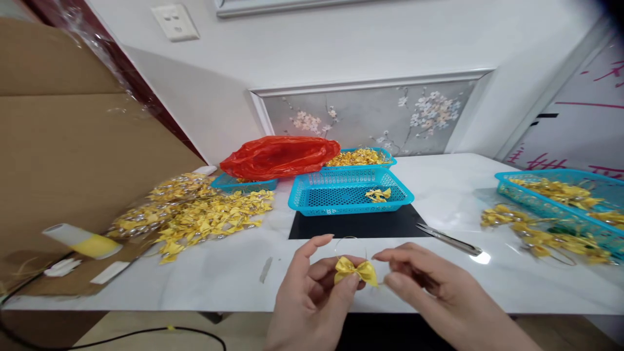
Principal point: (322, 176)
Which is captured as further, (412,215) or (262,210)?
(262,210)

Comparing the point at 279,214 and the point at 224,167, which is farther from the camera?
the point at 224,167

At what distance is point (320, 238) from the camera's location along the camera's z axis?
176mm

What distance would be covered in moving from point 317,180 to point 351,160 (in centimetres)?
15.9

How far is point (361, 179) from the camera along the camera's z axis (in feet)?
1.646

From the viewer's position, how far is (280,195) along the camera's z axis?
0.482m

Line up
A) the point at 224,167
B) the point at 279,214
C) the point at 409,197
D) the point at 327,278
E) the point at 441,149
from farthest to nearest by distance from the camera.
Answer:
the point at 441,149 → the point at 224,167 → the point at 279,214 → the point at 409,197 → the point at 327,278

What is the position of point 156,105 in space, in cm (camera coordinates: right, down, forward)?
(-58.4, -33.1, 54.5)

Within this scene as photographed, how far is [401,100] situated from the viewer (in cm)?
54.1

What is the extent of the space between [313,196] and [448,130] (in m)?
0.629

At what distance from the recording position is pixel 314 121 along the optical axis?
1.953 ft

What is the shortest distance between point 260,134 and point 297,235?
529 millimetres

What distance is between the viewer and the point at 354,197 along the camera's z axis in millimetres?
440

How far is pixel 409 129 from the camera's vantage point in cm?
61.2

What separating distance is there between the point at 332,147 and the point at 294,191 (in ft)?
0.739

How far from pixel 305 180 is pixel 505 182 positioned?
51.2 centimetres

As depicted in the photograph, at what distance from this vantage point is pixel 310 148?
1.782ft

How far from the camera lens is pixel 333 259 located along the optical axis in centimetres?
18.2

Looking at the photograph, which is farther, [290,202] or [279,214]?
[279,214]

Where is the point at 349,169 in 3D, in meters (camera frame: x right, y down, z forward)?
(0.086, -0.030, 0.515)

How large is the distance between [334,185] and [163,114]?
70.4cm

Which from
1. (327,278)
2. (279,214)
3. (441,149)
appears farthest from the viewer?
(441,149)

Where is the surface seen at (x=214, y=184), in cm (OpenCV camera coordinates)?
(-34.3, 3.4, 49.2)
